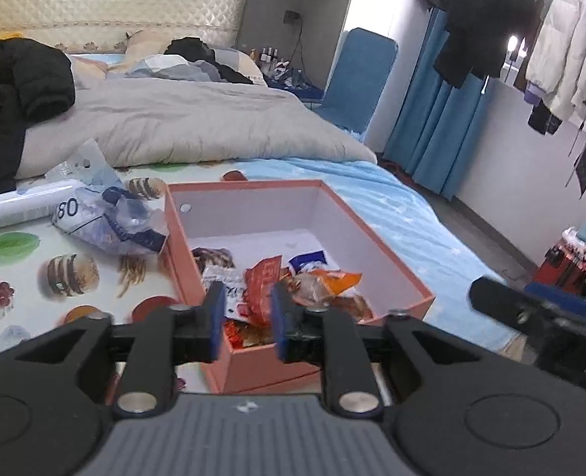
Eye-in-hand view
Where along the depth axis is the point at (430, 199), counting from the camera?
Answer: 243.1 centimetres.
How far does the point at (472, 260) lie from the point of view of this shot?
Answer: 87.3 centimetres.
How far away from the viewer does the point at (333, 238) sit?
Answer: 70.7 centimetres.
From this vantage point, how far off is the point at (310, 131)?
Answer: 107.5 centimetres.
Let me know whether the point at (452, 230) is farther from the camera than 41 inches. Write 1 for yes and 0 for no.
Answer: 1
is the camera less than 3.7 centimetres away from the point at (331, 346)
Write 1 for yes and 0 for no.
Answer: 0
